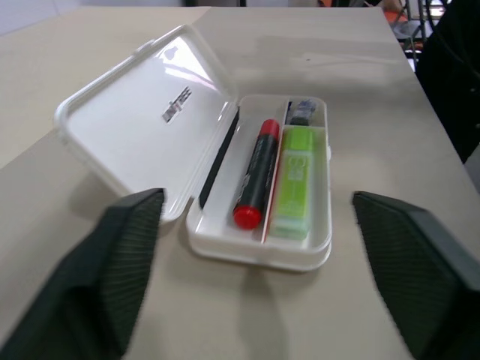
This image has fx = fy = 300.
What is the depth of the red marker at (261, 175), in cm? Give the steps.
Physical span ≈ 1.7 cm
Edge pixels: (247, 171), (271, 178)
Span in pixels = √((271 - 247)² + (178 - 171)²) = 25 px
Distance from the camera = focal length × physical span / span in pixels = 300 × 1.7 / 25 = 20.4 cm
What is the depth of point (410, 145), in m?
0.24
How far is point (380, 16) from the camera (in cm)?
57.1
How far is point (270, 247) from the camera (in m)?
0.15
